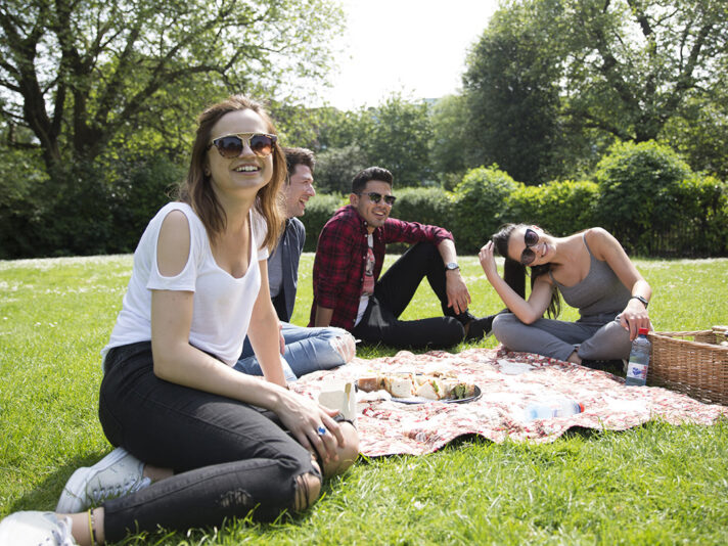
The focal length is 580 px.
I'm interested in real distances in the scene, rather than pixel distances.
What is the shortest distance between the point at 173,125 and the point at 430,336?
23173 millimetres

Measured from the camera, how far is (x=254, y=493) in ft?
6.96

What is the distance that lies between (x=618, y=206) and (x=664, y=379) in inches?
570

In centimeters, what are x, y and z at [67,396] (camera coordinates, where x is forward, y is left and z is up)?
(408, 208, -86)

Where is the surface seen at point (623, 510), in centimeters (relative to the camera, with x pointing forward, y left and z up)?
(224, -101, -93)

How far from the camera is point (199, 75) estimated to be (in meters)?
24.9

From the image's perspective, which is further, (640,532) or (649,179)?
(649,179)

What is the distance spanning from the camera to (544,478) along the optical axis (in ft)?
8.23

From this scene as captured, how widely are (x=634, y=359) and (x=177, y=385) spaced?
320cm

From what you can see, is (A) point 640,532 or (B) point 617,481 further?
(B) point 617,481

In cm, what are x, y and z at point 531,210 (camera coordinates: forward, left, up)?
(1954, -567, 213)

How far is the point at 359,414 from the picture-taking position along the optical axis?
3.51 metres

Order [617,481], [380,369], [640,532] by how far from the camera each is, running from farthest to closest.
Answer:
[380,369] → [617,481] → [640,532]

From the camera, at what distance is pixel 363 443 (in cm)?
302

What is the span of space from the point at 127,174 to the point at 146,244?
26.8 m

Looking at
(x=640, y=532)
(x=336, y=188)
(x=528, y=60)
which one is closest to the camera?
(x=640, y=532)

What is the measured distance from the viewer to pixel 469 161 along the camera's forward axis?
4032 centimetres

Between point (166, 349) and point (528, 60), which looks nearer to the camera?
point (166, 349)

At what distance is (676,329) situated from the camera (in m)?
5.94

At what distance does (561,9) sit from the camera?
32.3 m

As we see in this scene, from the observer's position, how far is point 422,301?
9.21m

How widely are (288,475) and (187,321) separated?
0.73 metres

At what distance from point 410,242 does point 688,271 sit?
8.74 meters
